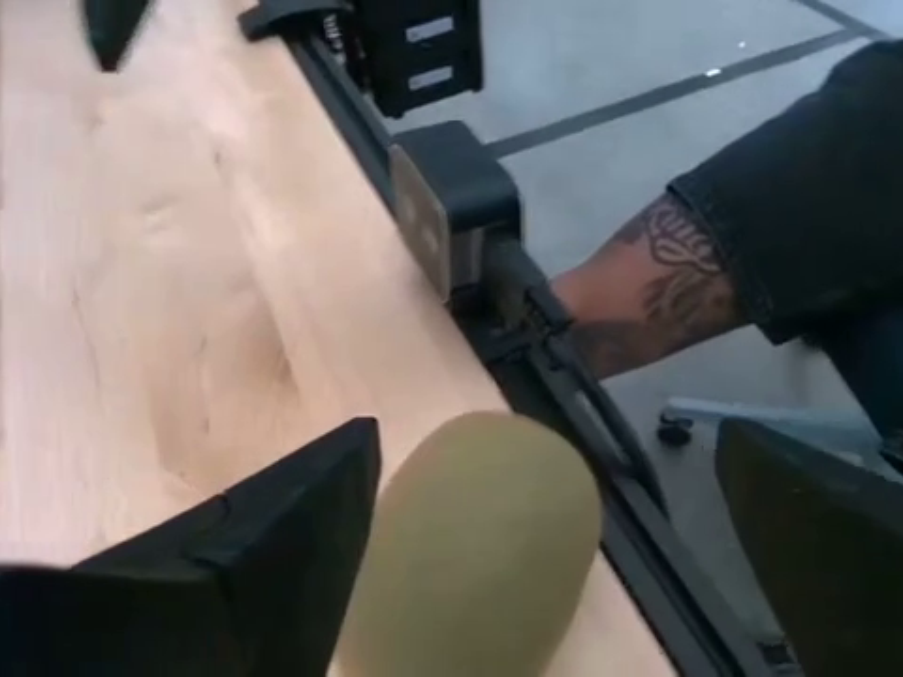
[request] Depth of the olive-green oval fruit from the viewer?
[reply] The olive-green oval fruit sits about 0.13 metres away.
[request] Per the end effector's camera, does it need to go up or down to point at the olive-green oval fruit?
[reply] The gripper should go down.
[request] Looking down from my wrist, is the olive-green oval fruit off to my left?
[reply] yes
